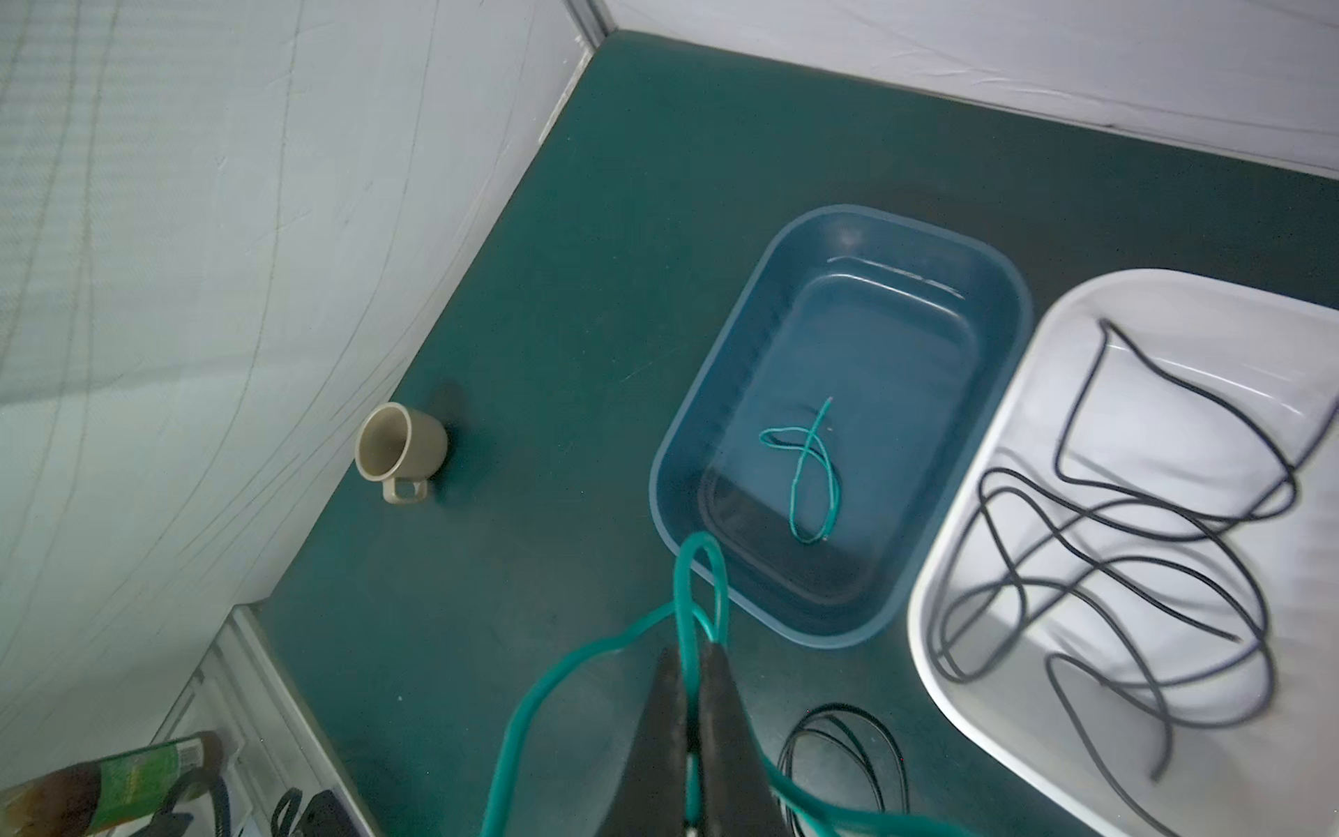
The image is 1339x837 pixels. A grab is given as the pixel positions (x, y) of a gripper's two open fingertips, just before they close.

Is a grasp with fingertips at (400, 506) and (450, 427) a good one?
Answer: Yes

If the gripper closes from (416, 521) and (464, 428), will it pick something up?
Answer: No

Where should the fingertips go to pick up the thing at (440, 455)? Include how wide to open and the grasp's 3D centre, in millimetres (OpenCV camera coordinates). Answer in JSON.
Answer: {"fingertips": [[402, 510], [448, 418]], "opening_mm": 89, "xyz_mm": [-250, 53, 440]}

